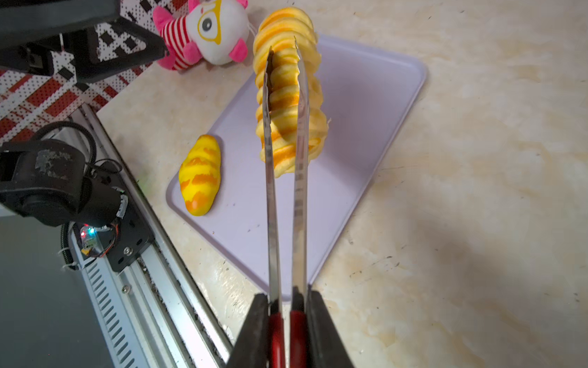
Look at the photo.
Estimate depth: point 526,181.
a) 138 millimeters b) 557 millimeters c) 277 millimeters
c) 277 millimeters
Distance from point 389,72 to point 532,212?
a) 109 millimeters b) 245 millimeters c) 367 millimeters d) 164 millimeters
b) 245 millimeters
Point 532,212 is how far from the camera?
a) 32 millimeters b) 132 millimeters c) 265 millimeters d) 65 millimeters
c) 265 millimeters
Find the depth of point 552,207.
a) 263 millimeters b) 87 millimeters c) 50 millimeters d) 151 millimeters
a) 263 millimeters
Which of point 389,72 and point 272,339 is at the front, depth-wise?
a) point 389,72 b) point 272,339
b) point 272,339
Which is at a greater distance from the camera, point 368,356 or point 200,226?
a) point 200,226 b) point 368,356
a) point 200,226
